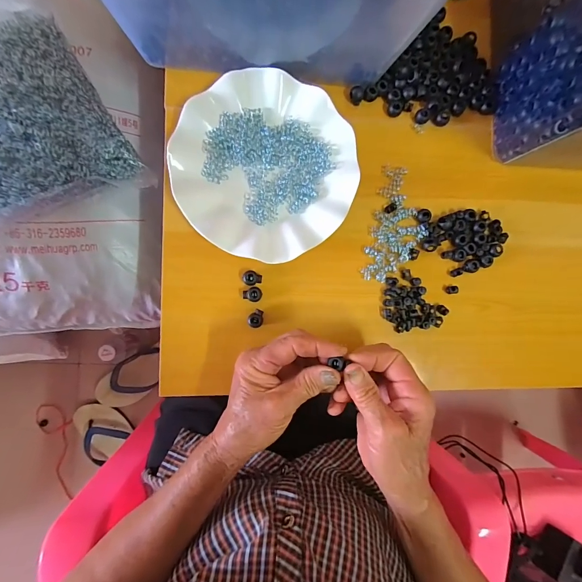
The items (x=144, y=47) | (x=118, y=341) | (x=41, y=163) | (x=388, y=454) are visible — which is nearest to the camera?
(x=388, y=454)

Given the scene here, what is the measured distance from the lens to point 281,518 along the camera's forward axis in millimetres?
289

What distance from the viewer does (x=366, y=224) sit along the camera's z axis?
0.364m

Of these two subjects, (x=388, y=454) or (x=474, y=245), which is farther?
(x=474, y=245)

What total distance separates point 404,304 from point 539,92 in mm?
231

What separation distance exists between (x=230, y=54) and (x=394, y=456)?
1.268 ft

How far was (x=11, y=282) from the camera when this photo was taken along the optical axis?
0.388m

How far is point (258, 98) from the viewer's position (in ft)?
1.099

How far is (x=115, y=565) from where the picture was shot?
274mm

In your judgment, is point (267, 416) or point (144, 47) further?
point (144, 47)

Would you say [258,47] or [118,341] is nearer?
[258,47]

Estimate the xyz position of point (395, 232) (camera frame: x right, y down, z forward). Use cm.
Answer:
(11.3, -6.4, 35.8)

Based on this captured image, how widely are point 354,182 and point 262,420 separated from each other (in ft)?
0.799

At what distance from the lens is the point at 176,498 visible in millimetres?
286

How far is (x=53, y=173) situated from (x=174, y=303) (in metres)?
0.203

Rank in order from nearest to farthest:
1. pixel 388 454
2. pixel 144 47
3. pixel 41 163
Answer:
pixel 388 454
pixel 144 47
pixel 41 163

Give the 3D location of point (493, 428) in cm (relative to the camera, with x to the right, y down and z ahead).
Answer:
(54.9, 37.2, 89.0)

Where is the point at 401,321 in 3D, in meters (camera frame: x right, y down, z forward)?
(0.120, 0.033, 0.357)

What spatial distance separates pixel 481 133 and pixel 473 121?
0.016 m

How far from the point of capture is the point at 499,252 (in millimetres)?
367

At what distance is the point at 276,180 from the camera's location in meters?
0.343

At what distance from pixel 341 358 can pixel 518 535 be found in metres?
0.539

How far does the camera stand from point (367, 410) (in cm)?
26.9
